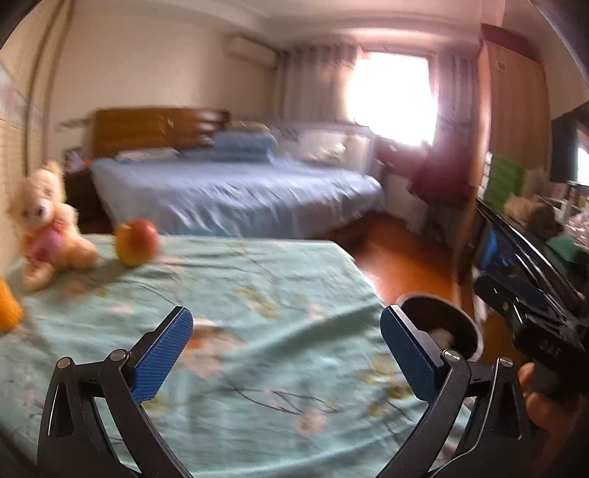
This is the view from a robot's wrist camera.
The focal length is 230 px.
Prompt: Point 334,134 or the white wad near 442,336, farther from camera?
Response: Point 334,134

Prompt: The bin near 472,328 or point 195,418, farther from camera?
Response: The bin near 472,328

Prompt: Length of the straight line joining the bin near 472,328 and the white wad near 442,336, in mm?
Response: About 70 millimetres

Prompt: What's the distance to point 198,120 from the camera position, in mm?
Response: About 2343 millimetres

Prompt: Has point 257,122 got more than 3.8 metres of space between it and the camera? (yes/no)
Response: No

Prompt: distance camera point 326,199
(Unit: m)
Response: About 1.063 metres

